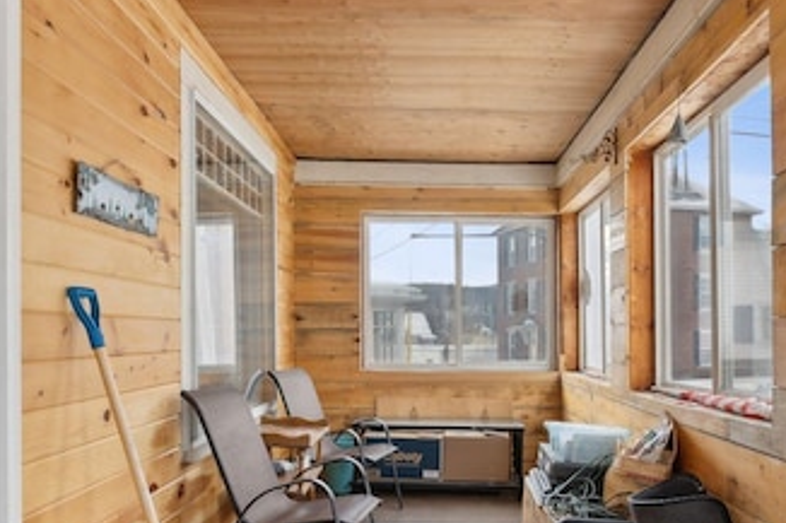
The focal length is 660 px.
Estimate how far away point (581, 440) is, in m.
3.04
